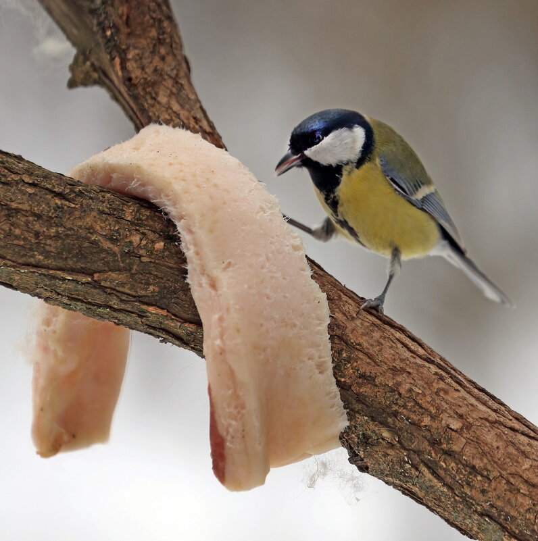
> Before the grasp: does the hanging fat piece seen at (240, 300) fit within a 0.6 in grip aperture?
nope
> The great tit bird seen at (376, 194) — how wide is it in reality? Reply in plain English.
Best guess: 2.2 in.
> What's farther from the viewpoint: the great tit bird seen at (376, 194) or the hanging fat piece seen at (240, 300)? Reply in plain English.
Farther: the great tit bird
